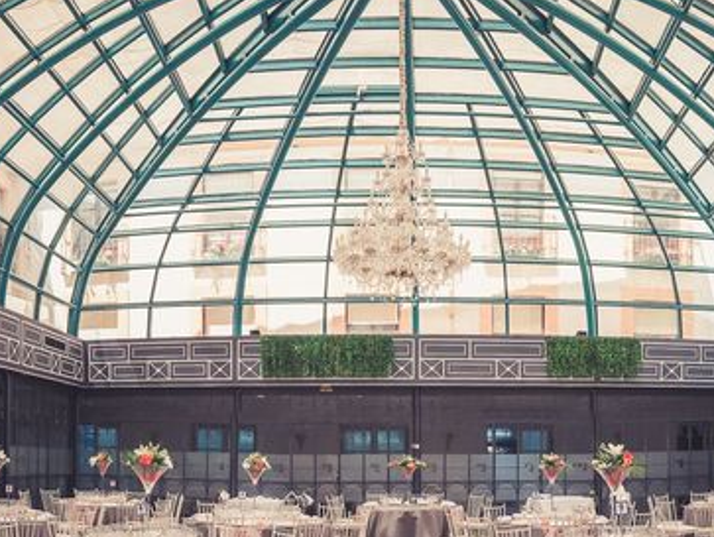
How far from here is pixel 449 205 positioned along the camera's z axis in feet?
72.7

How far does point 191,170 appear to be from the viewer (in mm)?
21835

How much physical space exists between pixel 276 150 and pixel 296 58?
8.75 feet

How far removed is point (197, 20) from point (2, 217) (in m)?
5.14

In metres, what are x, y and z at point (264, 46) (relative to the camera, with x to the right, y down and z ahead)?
(-1.38, -3.33, 16.66)

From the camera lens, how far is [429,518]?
55.7 feet

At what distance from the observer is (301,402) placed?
2271cm

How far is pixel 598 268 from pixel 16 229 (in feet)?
36.4

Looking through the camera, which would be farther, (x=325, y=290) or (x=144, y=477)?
(x=325, y=290)

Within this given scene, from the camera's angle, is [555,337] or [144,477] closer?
[144,477]

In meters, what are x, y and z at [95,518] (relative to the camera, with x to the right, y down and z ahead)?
(-3.98, 3.81, 17.12)

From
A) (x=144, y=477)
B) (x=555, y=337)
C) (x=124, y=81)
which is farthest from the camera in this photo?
(x=555, y=337)

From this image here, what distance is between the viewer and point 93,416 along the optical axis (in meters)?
23.3

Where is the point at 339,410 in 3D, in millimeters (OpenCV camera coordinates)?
(-355, 2885, 22605)

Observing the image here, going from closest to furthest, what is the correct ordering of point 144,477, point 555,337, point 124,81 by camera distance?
point 144,477 → point 124,81 → point 555,337

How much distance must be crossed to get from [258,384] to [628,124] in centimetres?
878

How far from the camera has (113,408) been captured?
23.3 metres

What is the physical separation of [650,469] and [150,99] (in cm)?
1216

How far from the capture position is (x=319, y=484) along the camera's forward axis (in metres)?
22.4

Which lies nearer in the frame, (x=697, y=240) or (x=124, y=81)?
(x=124, y=81)

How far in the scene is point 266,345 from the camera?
21925 millimetres

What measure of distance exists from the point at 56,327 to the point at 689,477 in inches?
514

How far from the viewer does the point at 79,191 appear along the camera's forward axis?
20953 mm
